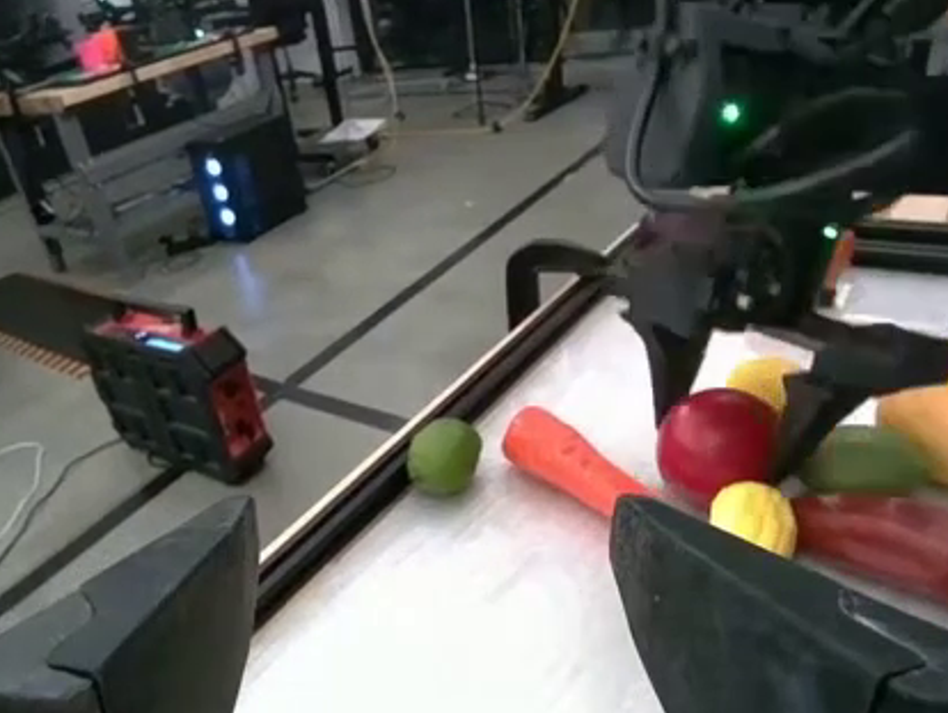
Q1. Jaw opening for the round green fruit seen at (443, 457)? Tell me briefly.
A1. Looks like 1.8 in.

